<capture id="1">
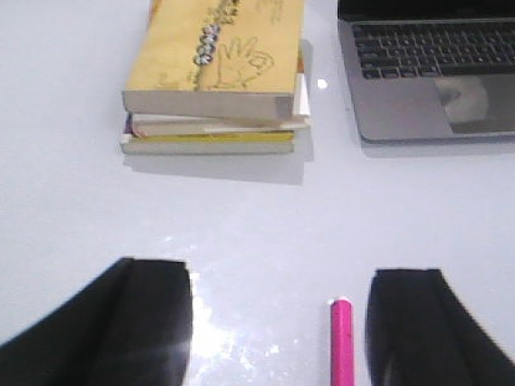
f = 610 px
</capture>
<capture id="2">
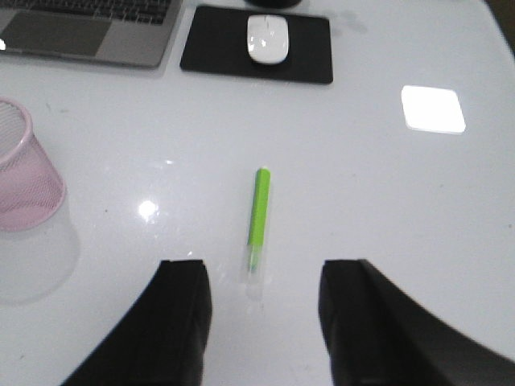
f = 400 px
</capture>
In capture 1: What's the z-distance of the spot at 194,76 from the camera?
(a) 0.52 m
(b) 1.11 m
a
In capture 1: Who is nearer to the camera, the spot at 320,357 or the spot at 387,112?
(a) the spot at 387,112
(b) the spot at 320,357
b
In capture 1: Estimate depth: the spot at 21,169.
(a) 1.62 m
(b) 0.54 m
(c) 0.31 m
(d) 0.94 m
b
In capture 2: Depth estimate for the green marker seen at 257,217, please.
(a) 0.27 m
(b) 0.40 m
b
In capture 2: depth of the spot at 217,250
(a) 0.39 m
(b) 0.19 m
a
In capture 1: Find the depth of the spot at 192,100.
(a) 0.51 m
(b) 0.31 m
a
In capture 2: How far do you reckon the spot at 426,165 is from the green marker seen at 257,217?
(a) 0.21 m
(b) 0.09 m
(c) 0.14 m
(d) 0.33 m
a
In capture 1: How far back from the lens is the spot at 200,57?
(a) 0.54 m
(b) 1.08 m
a
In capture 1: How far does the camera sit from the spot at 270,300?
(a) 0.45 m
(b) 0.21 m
a
